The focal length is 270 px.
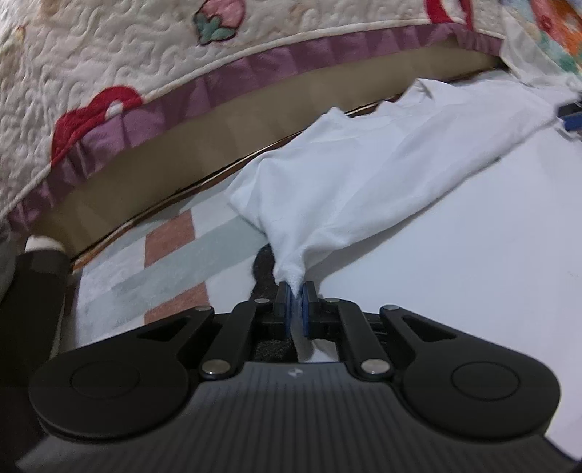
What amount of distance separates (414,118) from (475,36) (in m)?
0.391

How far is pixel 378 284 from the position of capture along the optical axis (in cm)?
15.9

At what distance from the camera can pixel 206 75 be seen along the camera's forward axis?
28.6 centimetres

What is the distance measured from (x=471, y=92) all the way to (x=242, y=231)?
405 millimetres

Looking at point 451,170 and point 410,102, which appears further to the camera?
point 410,102

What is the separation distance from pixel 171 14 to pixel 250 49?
0.115m

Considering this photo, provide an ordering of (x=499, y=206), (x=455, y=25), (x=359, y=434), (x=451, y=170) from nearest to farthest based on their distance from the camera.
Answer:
(x=359, y=434)
(x=499, y=206)
(x=451, y=170)
(x=455, y=25)

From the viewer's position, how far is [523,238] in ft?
0.472

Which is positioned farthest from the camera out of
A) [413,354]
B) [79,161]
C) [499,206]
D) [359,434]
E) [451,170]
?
[79,161]

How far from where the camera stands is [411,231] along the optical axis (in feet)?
0.589

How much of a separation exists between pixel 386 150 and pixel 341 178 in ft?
0.180

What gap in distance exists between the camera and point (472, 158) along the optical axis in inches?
8.10

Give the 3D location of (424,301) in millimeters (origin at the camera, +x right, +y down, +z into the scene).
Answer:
(77, 46, 143)

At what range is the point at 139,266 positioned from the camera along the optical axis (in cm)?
26.2

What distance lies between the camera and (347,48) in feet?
1.056

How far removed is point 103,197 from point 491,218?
45.4cm

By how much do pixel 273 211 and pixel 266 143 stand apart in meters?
0.199

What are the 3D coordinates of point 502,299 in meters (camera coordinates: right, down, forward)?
(0.125, 0.046, 0.123)

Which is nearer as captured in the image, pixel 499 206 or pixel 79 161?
pixel 499 206

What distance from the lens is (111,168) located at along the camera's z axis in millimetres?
303

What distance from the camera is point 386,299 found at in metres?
0.151

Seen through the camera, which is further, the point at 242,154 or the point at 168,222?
the point at 242,154

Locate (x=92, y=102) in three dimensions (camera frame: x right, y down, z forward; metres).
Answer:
(-0.229, -0.137, 0.219)
